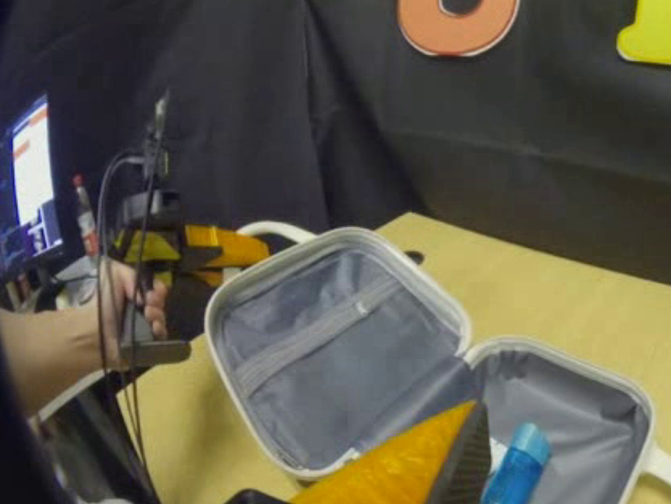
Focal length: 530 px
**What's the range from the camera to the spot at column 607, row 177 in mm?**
747 millimetres.

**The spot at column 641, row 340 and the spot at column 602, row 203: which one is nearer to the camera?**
The spot at column 641, row 340.

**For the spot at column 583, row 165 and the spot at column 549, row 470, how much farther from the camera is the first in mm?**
340 millimetres.

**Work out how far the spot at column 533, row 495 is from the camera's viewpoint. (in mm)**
416 millimetres.

